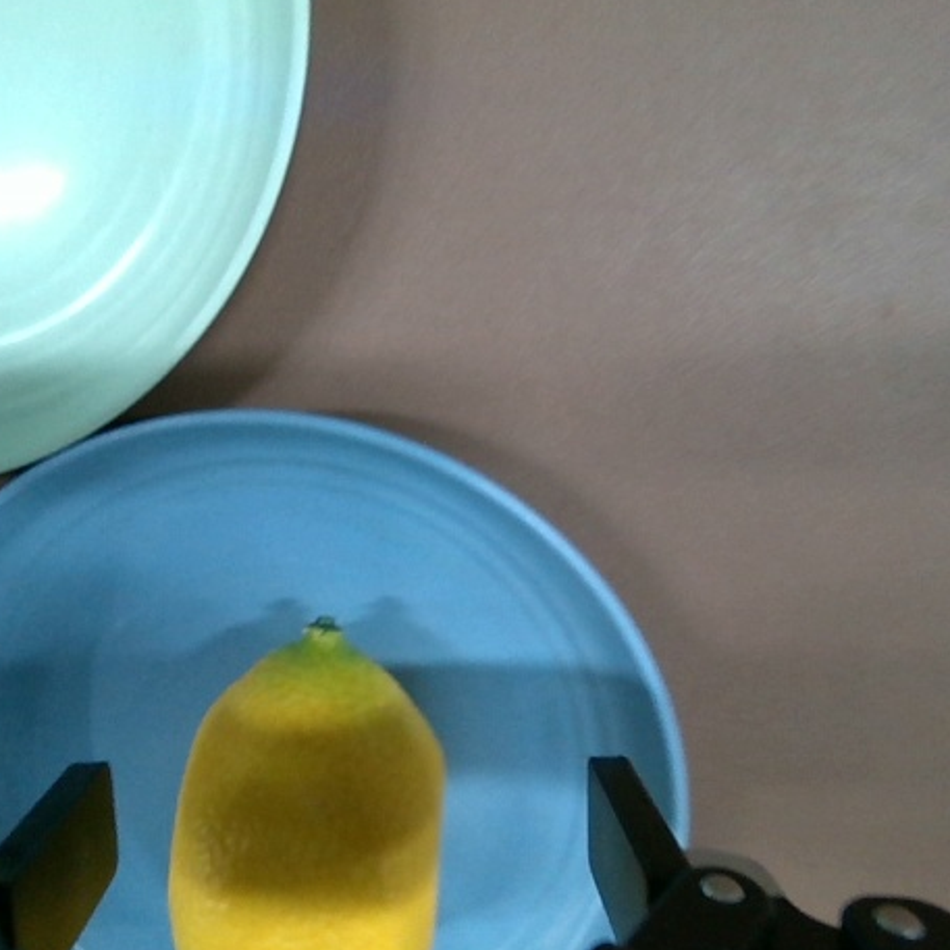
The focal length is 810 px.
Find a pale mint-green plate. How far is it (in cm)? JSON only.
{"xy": [11, 181], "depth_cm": 18.5}
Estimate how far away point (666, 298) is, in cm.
18.6
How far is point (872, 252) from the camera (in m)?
0.180
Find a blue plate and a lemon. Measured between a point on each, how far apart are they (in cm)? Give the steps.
Blue plate: pixel (121, 583), depth ≈ 20.1 cm
Lemon: pixel (310, 795), depth ≈ 15.6 cm
Offset in the image plane ≈ 6.3 cm
Depth offset = 20.1 − 15.6 = 4.5 cm
Straight-line distance = √(offset in the image plane² + depth offset²) = √(6.3² + 4.5²) = 7.7 cm
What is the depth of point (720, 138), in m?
0.178
